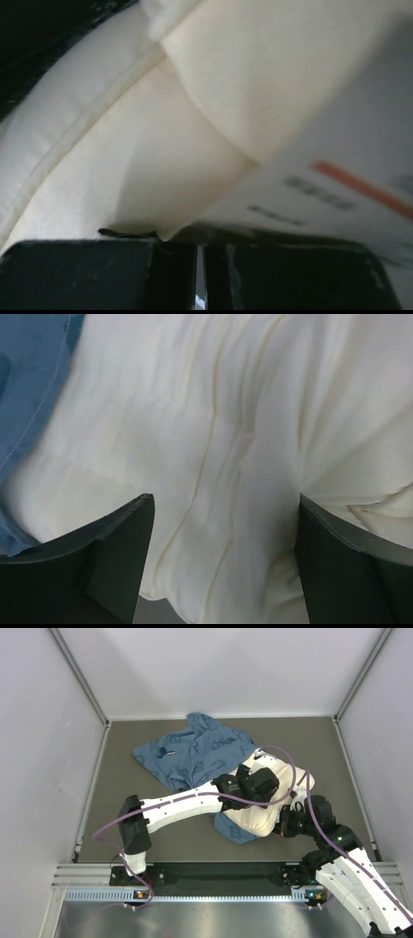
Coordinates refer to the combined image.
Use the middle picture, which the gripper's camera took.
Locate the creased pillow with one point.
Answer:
[236, 400]

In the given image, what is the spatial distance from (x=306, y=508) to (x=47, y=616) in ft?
0.312

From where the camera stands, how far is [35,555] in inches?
2.69

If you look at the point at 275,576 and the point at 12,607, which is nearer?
the point at 12,607

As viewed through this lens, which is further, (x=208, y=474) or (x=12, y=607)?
(x=208, y=474)

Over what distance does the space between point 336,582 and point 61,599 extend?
77mm

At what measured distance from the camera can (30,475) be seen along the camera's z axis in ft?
0.763

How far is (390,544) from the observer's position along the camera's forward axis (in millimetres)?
78

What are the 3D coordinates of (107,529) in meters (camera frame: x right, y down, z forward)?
(-0.034, 0.021, 0.095)

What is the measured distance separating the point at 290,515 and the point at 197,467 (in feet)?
0.173

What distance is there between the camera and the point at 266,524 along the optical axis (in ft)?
0.397

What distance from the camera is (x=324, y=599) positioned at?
9.3 centimetres

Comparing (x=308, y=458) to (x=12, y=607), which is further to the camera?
(x=308, y=458)

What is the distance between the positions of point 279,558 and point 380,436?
6.5 centimetres

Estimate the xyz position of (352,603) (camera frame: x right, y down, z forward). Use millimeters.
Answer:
(40, 36, 73)

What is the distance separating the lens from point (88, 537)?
0.088m

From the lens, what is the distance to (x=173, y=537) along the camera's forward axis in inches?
6.11

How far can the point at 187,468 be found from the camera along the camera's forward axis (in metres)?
0.148
